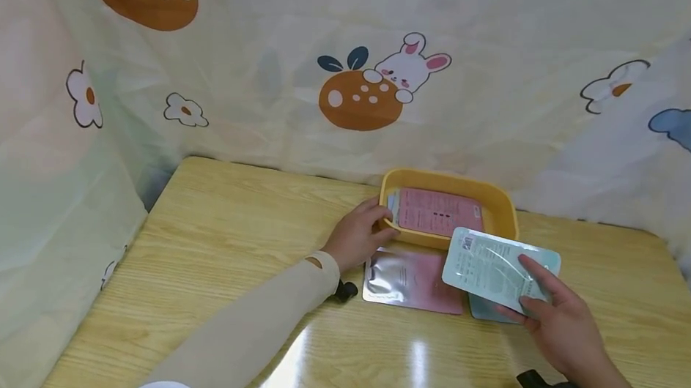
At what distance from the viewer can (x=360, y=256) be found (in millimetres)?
555

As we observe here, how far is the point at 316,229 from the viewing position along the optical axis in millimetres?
650

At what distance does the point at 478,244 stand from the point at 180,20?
57.4 centimetres

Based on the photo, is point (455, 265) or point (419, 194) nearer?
point (455, 265)

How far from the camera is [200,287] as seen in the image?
551mm

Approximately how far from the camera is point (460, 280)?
53.2 cm

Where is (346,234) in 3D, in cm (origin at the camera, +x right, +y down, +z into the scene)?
(0.1, 7.3, 56.7)

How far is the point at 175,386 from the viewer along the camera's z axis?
0.317 meters

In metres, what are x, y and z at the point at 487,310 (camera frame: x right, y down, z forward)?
(0.233, 0.214, 0.599)

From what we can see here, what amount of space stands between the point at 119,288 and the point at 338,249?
370 millimetres

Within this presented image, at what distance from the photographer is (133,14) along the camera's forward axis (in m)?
0.431

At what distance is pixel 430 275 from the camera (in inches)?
24.31

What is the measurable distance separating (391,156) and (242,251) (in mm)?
337

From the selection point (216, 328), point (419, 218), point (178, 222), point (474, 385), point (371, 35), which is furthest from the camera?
point (419, 218)

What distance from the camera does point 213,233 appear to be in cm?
61.2

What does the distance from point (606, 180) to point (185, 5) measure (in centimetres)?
73.9

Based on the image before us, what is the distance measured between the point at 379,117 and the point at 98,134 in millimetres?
408

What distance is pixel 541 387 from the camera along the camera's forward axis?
0.463 meters

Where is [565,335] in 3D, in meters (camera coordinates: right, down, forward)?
(0.261, 0.188, 0.444)

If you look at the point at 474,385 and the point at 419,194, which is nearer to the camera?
the point at 474,385

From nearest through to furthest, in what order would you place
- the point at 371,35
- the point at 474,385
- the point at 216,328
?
the point at 216,328 < the point at 371,35 < the point at 474,385

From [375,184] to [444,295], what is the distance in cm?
27.7
